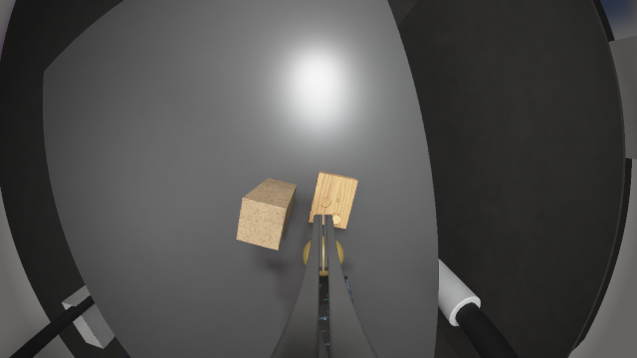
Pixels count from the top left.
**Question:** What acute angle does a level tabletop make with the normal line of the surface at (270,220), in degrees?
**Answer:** 90 degrees

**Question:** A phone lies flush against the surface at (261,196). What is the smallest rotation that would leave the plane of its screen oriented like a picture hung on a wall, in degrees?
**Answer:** 0 degrees

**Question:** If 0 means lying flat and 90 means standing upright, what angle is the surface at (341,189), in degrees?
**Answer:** 0 degrees

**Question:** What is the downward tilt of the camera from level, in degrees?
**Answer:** 81 degrees

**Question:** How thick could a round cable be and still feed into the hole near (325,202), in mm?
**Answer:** 17 millimetres

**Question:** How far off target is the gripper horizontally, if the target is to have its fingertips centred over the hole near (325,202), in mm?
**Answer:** 48 millimetres

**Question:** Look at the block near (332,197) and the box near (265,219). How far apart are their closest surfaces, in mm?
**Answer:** 30 millimetres

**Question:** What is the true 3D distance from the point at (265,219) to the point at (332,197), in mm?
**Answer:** 145 millimetres

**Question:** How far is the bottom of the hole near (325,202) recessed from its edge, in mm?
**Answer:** 6 millimetres

